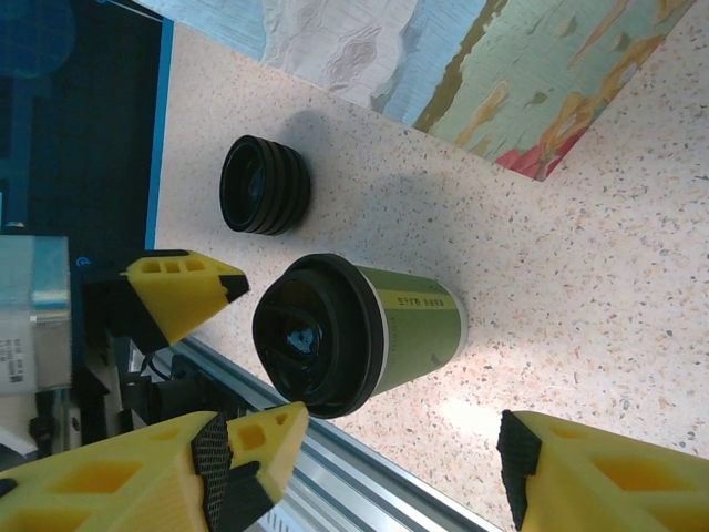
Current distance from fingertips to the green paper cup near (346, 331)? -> Close to 12 cm.
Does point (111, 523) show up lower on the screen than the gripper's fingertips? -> Yes.
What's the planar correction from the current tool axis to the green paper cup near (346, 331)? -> The gripper should go 1 cm left and 5 cm down.
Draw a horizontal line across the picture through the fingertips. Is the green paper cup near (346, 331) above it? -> Yes.
